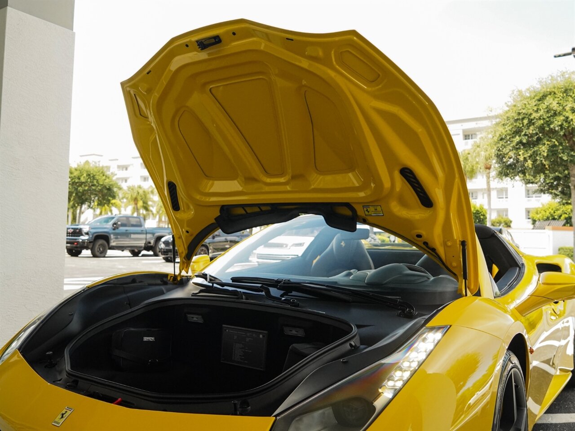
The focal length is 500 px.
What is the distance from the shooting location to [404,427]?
1440 mm

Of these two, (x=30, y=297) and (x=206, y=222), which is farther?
(x=30, y=297)

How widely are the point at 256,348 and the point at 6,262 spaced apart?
9.09 ft

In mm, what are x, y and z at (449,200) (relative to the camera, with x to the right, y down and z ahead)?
(692, -62, 2152)

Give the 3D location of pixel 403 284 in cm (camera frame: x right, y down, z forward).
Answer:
(60, 36, 259)

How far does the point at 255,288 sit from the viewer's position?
270 centimetres

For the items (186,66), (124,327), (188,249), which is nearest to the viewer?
(186,66)

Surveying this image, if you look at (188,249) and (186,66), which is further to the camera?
(188,249)

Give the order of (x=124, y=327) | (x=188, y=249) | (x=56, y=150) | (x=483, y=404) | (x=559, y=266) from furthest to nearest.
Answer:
(x=56, y=150), (x=559, y=266), (x=188, y=249), (x=124, y=327), (x=483, y=404)

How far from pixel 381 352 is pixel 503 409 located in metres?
0.75

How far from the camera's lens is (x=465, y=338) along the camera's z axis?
182 centimetres

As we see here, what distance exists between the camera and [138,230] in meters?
21.2

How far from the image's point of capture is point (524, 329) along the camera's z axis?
2.32m

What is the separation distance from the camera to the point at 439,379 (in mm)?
1606

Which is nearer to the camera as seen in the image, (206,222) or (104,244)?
(206,222)

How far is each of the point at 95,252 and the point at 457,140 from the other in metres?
50.1

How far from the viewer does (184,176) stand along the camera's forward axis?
2.66 meters

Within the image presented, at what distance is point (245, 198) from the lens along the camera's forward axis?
8.45 feet

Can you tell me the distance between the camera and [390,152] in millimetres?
2137

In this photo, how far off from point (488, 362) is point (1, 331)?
152 inches

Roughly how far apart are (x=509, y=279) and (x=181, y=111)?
2132 mm

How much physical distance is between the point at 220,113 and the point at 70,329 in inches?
51.1

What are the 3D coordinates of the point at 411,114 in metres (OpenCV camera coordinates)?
(0.50, -0.41, 2.02)
